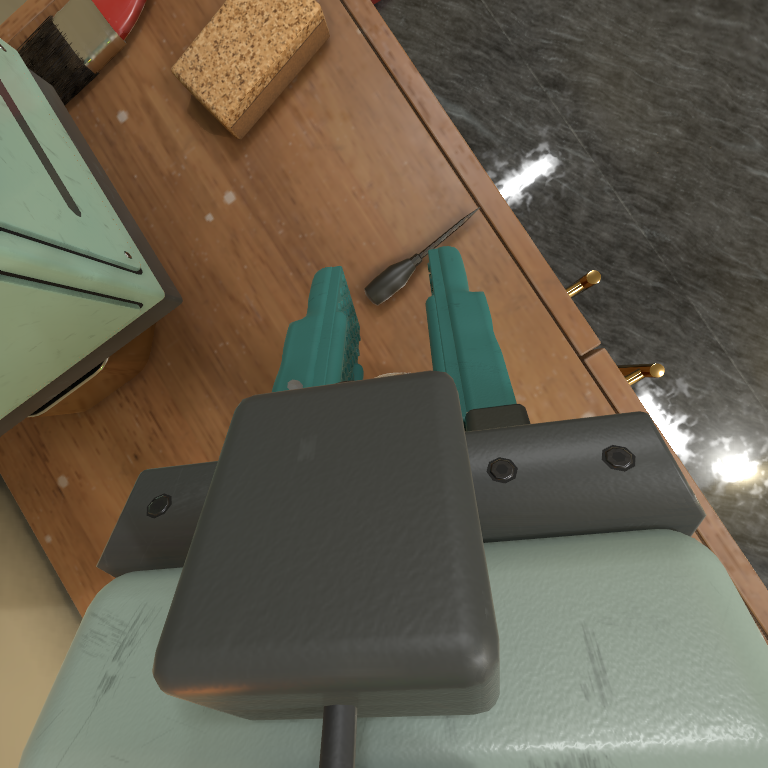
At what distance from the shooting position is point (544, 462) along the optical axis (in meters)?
0.07

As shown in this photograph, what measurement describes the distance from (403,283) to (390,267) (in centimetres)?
1.5

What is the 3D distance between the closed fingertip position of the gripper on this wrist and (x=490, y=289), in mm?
189

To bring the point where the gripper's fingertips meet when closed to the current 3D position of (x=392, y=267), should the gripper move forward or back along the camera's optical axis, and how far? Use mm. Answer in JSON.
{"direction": "forward", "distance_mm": 162}

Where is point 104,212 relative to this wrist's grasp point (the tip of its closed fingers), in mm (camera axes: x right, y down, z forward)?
(-173, -71, 104)

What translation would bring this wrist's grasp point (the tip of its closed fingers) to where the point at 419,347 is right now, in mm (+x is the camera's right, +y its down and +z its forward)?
(25, 5, 177)

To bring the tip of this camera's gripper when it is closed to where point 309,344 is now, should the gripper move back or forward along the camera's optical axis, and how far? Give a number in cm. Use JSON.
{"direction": "back", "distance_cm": 3.8}

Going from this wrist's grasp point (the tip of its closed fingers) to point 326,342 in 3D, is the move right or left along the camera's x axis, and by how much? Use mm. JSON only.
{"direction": "left", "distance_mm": 19}

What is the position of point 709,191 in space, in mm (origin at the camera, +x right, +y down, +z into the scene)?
(783, -463, 1019)

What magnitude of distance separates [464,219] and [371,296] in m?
0.09

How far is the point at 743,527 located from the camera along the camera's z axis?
102.8cm

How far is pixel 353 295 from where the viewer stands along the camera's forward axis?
0.34 m

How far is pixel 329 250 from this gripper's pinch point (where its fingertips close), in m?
0.20

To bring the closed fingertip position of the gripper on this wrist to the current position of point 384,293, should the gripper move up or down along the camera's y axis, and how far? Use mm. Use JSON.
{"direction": "up", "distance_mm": 34}

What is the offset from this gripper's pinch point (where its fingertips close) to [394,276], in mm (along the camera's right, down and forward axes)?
(5, -46, 160)

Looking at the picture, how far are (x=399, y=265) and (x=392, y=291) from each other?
0.77 inches

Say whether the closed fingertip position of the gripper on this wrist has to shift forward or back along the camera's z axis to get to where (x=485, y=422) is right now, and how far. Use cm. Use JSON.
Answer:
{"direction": "back", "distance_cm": 6.9}

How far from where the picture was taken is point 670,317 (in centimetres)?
103.9

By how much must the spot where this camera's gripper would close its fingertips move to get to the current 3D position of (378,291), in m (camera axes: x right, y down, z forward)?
(-0.007, -0.035, 0.163)

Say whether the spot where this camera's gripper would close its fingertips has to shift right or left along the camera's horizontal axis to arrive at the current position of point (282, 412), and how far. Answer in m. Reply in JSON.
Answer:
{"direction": "left", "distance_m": 0.016}
